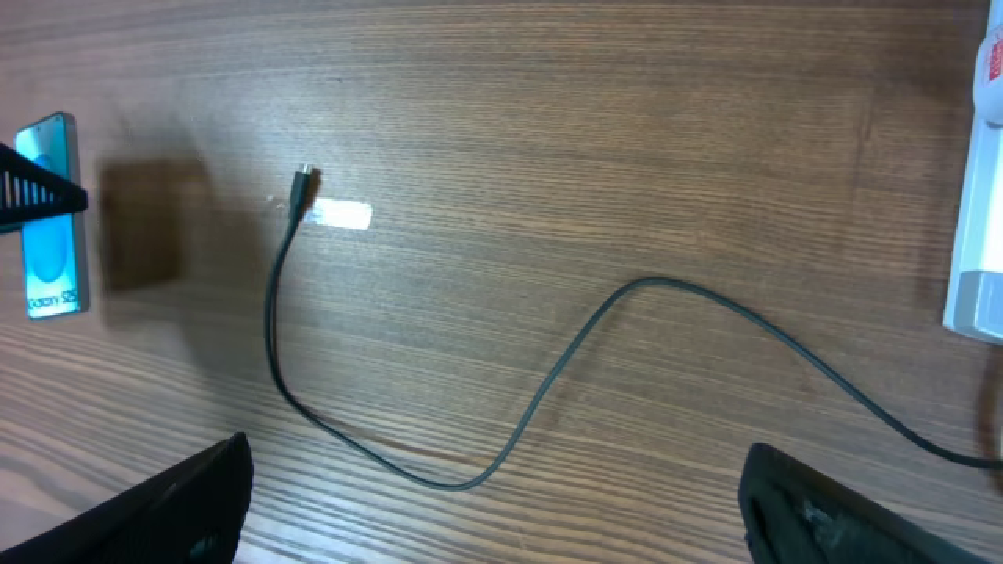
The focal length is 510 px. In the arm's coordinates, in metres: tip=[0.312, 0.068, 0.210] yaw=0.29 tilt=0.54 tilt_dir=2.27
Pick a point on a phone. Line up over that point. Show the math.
Phone: pixel (54, 249)
Spot straight below the gripper: (582, 362)
Gap right in the image ≈ -0.362 m
Gap up in the image ≈ 0.070 m
Image right, in the arm's axes = (cos(yaw), sin(yaw)) = (cos(0.29), sin(0.29)) = (0.958, 0.286)
Image up, in the arm's axes = (-sin(yaw), cos(yaw)) = (-0.286, 0.958)
Move = gap right × image right + gap up × image up = -0.362 × (0.958, 0.286) + 0.070 × (-0.286, 0.958) = (-0.367, -0.036) m
Goal = tip + move = (0.312, 0.068) + (-0.367, -0.036) = (-0.055, 0.032) m
Length of the move = √((-0.367)² + (-0.036)²) = 0.369 m
Lined up to begin with (within 0.02 m)? 0.369 ≥ 0.02, so no
